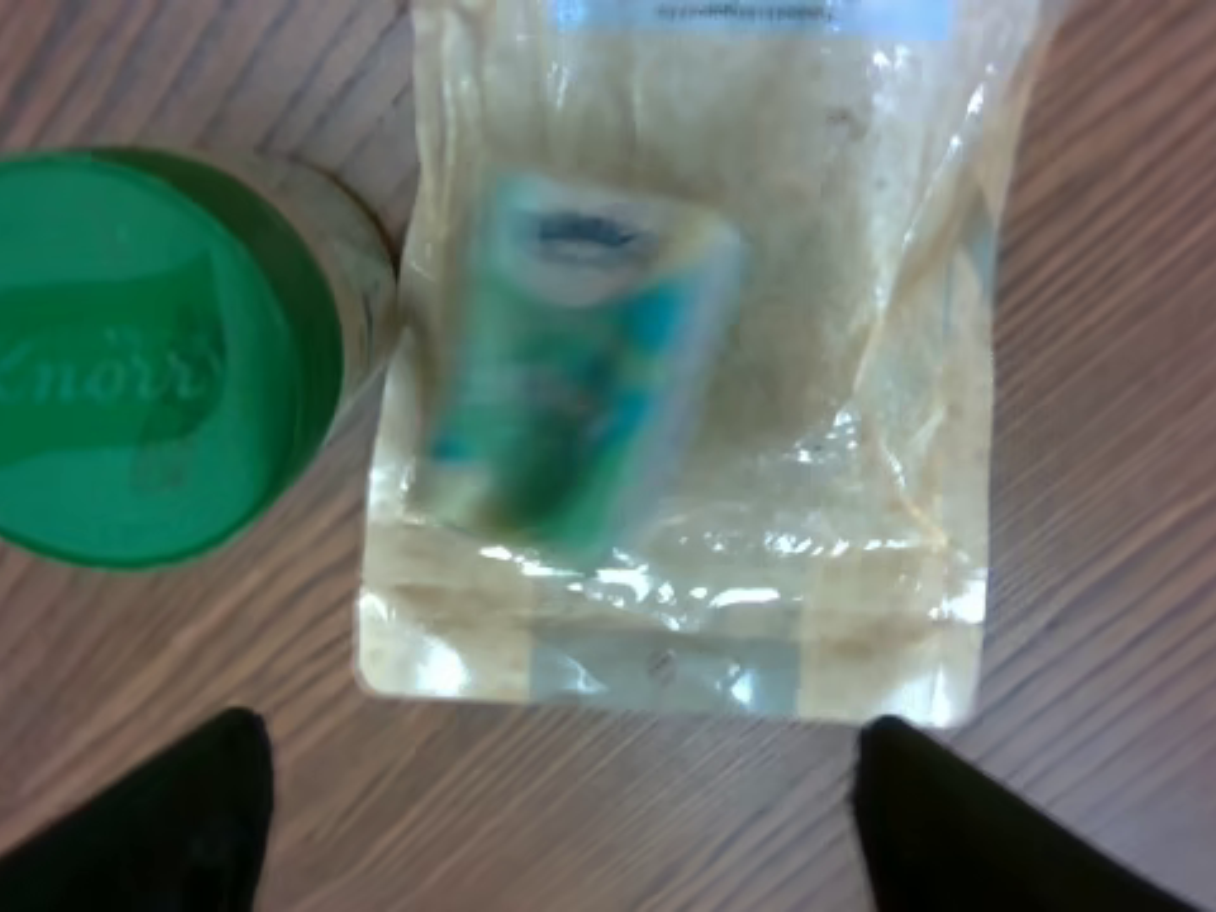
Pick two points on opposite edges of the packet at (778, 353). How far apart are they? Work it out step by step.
True size ~ 14.0 cm
Edges: (411, 318), (991, 374)
Apparent size = sqrt((991 - 411)**2 + (374 - 318)**2) = 583 px
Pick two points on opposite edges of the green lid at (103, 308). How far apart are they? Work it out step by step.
True size ~ 6.4 cm
Edges: (103, 150), (103, 566)
Apparent size = 566 - 150 = 416 px
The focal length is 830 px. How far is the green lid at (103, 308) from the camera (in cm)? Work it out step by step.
Depth = focal length * true size / apparent size = 830 * 6.4 / 416 = 12.8 cm
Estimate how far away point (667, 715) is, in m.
0.246
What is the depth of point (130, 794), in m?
0.070
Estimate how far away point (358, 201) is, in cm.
19.6
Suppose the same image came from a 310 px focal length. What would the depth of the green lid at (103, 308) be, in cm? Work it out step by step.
Depth = focal length * true size / apparent size = 310 * 6.4 / 416 = 4.8 cm
